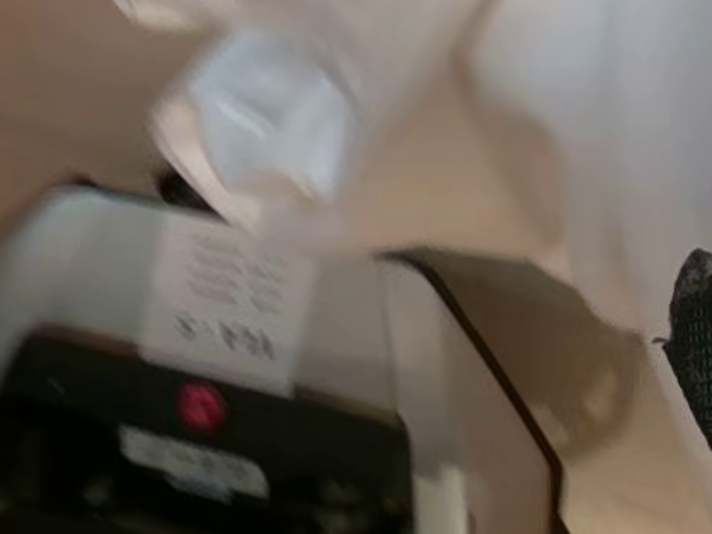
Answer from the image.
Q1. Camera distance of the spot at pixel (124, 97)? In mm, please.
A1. approximately 862mm

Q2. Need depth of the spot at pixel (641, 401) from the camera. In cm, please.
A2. approximately 84.5cm

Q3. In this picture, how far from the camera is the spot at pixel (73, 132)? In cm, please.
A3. approximately 87.2cm

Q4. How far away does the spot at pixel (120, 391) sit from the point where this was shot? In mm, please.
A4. approximately 656mm

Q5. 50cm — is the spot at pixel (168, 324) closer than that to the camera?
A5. no

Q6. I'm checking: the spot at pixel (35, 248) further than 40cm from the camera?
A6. yes

